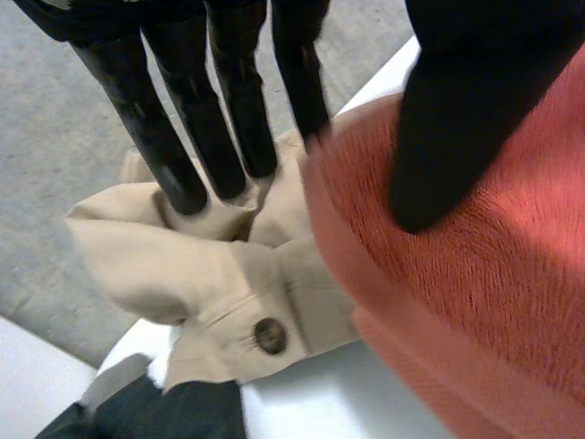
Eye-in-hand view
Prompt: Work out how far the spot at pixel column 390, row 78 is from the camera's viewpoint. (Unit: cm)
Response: I'd say 49 cm.

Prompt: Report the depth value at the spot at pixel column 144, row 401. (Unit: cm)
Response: 25 cm, roughly.

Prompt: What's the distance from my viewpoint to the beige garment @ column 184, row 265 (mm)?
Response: The depth is 217 mm.

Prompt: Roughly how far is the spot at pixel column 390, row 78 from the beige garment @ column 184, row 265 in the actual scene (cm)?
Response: Just about 40 cm.

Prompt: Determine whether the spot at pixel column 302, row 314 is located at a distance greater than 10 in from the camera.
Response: no

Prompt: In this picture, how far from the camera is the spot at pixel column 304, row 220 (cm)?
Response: Roughly 24 cm from the viewpoint.

